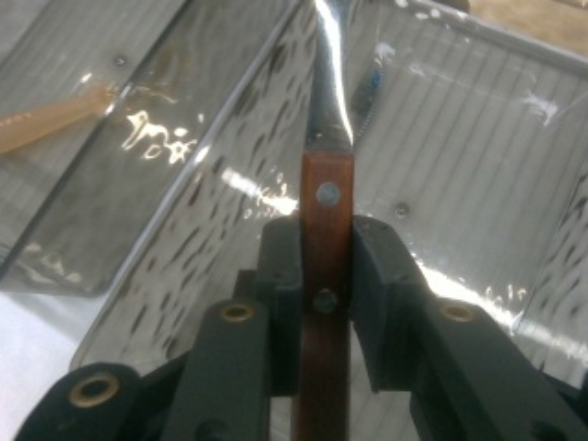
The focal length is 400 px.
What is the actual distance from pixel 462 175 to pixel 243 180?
0.12 meters

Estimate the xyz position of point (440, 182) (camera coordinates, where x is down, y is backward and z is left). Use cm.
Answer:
(-2.0, -21.6, -7.9)

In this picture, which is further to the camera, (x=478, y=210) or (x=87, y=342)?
(x=478, y=210)

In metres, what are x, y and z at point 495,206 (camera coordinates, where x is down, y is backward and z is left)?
(-0.007, -0.211, -0.106)

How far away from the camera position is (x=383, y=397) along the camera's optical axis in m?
0.19

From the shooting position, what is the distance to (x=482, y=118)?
22.3 cm

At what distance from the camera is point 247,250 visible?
0.697 ft

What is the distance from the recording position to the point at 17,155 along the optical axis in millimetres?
238

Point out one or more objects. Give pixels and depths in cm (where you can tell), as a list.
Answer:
- wooden-handled utensil [324,197]: 8.5 cm
- pale spoon [39,118]: 22.8 cm
- clear bin [487,157]

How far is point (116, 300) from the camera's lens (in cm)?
13.9

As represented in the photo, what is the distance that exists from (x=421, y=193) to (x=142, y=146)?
5.65 inches

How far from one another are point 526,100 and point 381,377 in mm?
215

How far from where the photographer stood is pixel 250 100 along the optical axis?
0.526 feet

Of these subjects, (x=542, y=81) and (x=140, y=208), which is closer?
(x=140, y=208)

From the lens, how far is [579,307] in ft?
0.51

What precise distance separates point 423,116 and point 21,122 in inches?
9.06

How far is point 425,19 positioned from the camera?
240 millimetres
